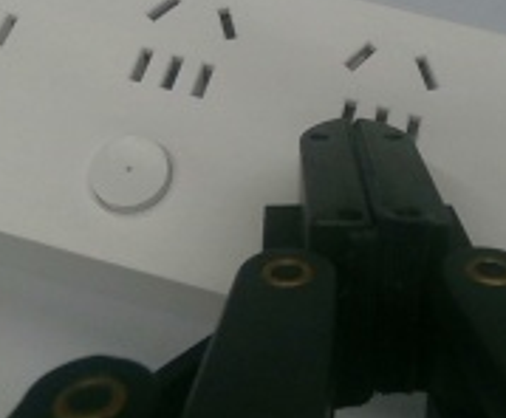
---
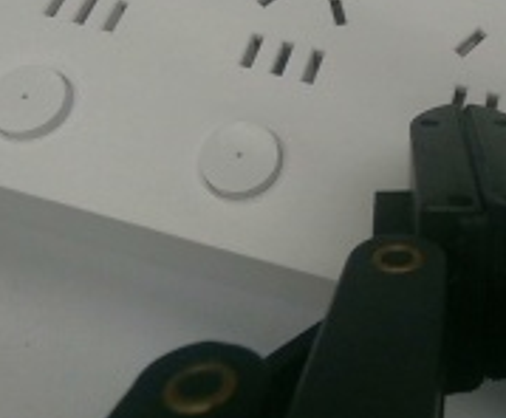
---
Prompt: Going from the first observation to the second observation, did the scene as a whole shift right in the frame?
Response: yes

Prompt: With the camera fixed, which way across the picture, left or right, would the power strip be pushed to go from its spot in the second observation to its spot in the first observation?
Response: left

